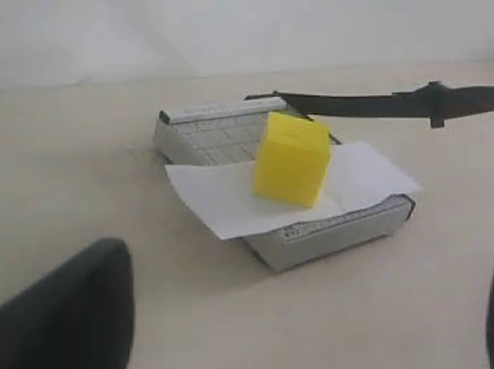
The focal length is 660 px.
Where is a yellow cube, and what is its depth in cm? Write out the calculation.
Position in the image: (295, 144)
Endpoints: (283, 200), (301, 119)
Span in the image = √((301 − 283)² + (200 − 119)²) = 83 px
Actual span ≈ 8.1 cm
Depth = focal length × actual span / span in the image = 660 × 8.1 / 83 = 64.4 cm
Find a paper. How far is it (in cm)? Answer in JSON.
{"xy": [363, 178], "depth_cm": 71.1}
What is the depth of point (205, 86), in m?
0.88
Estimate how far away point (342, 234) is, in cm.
63.3
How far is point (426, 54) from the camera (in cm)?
118.9
